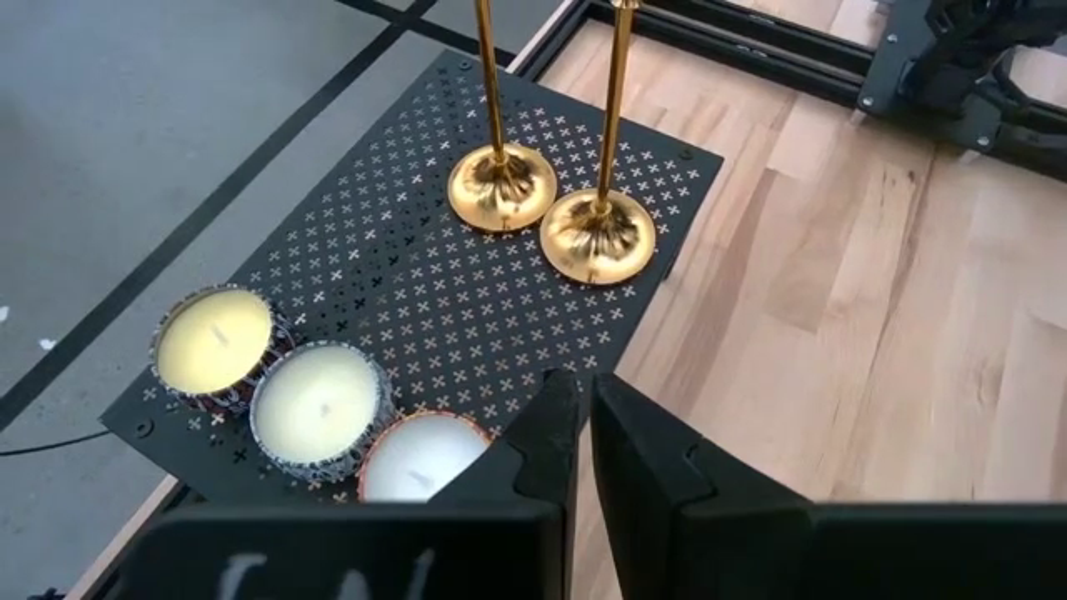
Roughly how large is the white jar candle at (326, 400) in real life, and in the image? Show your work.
True span ~ 5.8 cm
Opposite edges: (279, 464), (361, 353)
Span in the image = sqrt((361 - 279)**2 + (464 - 353)**2) = 138 px
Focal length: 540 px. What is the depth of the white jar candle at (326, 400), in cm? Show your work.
Distance from the camera = focal length * true span / span in the image = 540 * 5.8 / 138 = 22.7 cm
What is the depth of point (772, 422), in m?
0.409
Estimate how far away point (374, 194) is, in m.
0.339
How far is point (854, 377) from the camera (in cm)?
42.5
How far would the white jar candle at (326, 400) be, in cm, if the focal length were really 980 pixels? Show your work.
Distance from the camera = focal length * true span / span in the image = 980 * 5.8 / 138 = 41.2 cm
